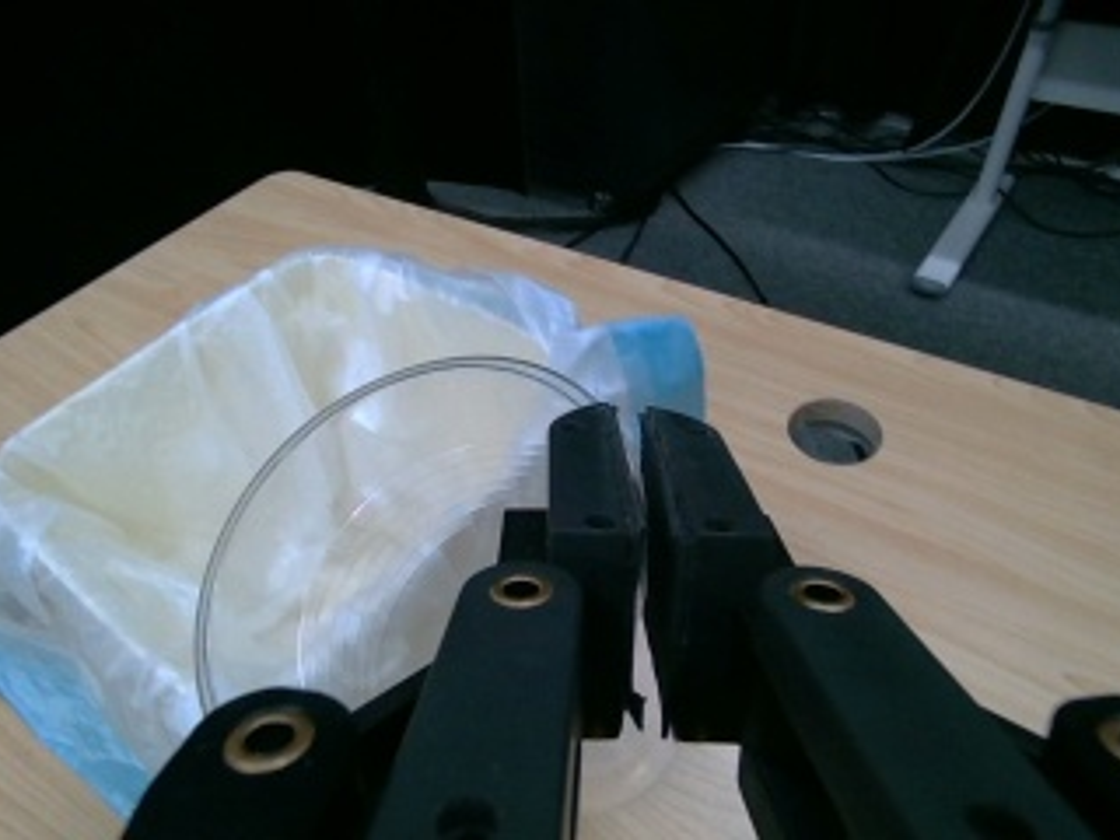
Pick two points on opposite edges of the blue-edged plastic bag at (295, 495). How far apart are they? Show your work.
True span ~ 22.3 cm
Opposite edges: (4, 695), (573, 305)
Apparent span = sqrt((573 - 4)**2 + (695 - 305)**2) = 690 px
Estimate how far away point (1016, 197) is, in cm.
168.7
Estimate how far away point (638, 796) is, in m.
0.293
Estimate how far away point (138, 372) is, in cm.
28.2
